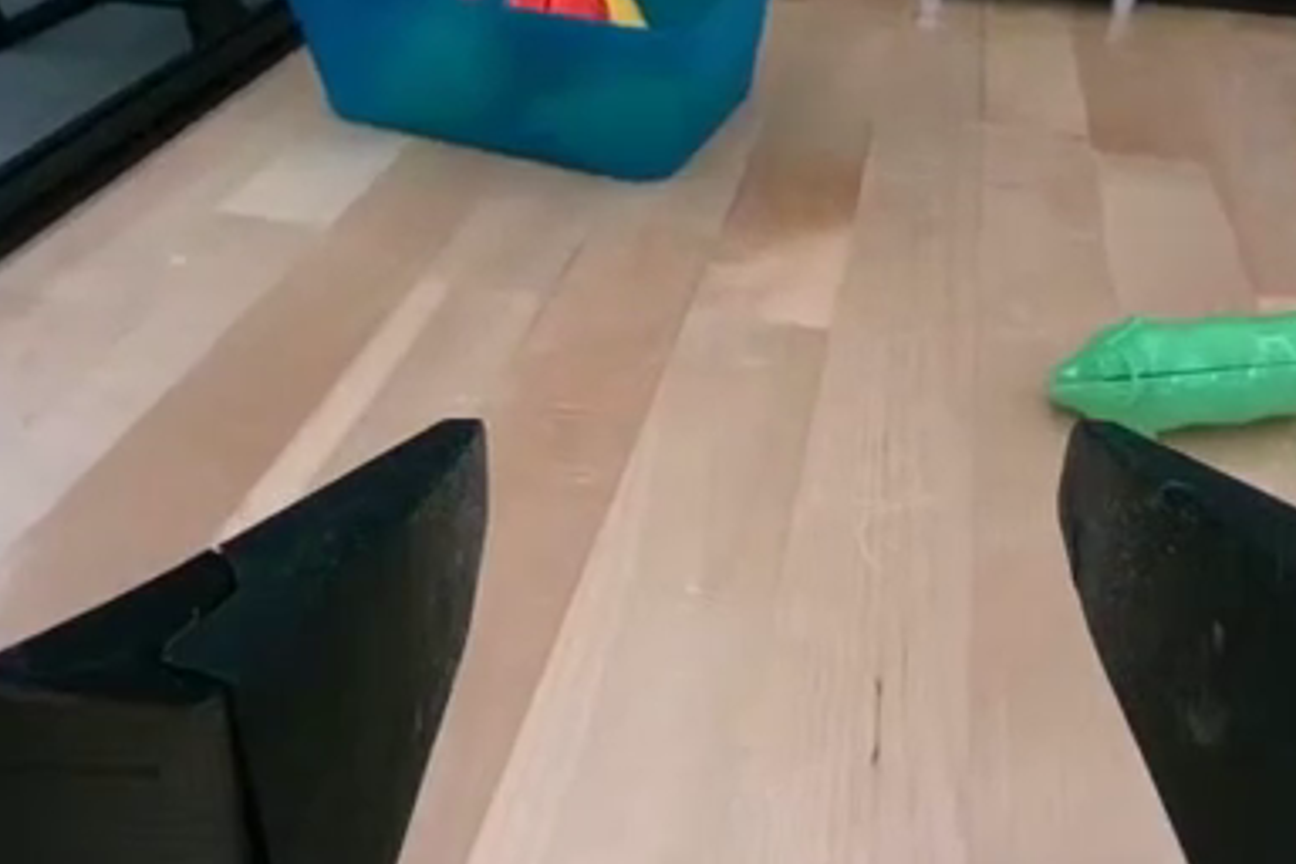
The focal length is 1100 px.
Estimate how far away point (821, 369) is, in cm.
33.5
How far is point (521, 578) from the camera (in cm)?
26.4
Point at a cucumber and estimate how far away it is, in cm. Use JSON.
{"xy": [1162, 376], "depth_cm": 30.0}
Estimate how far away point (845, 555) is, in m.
0.273
